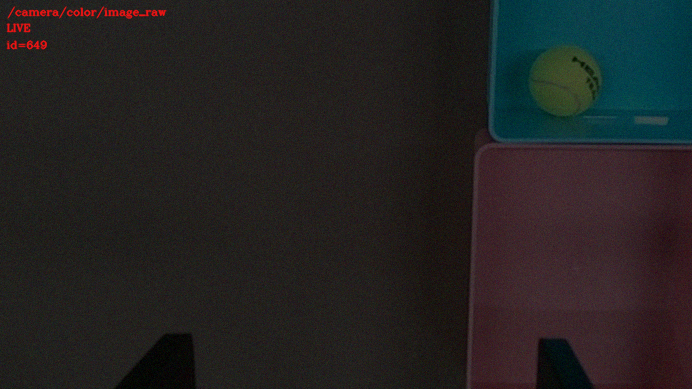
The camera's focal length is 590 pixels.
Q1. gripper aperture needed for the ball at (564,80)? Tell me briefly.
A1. The estimated width of the ball at (564,80) is 0.07m.

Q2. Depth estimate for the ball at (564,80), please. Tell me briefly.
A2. The range from the camera to the ball at (564,80) is 0.53m.

